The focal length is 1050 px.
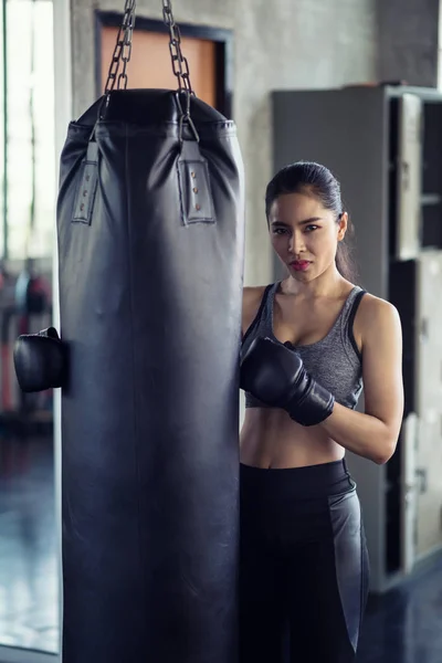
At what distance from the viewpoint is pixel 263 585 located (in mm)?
2184

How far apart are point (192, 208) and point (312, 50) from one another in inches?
114

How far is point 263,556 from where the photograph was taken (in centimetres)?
218

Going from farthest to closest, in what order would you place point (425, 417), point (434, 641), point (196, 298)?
point (425, 417) → point (434, 641) → point (196, 298)

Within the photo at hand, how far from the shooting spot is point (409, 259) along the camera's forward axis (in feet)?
13.8

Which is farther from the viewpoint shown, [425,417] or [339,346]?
[425,417]

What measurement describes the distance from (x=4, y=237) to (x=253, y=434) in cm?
466

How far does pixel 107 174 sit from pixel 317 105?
7.78 feet

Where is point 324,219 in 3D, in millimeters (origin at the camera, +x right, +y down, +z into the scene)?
(218, -236, 2203)

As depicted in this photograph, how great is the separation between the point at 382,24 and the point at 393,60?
0.59ft

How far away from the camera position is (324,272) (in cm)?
229

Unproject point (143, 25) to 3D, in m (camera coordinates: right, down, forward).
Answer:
(-0.27, -1.08, 3.69)

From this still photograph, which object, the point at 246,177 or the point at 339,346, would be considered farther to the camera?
the point at 246,177

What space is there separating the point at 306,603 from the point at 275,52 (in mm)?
2813

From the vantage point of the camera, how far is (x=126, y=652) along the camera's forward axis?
6.51 feet

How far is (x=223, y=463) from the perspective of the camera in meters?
2.01

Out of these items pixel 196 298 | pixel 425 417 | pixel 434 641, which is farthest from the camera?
pixel 425 417

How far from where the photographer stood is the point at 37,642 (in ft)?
12.0

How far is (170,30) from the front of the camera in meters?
1.98

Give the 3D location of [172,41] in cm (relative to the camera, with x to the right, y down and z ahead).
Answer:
(-9, -55, 198)

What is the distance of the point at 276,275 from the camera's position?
429 centimetres

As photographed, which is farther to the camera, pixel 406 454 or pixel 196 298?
pixel 406 454

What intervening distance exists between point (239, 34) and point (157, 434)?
2.65m
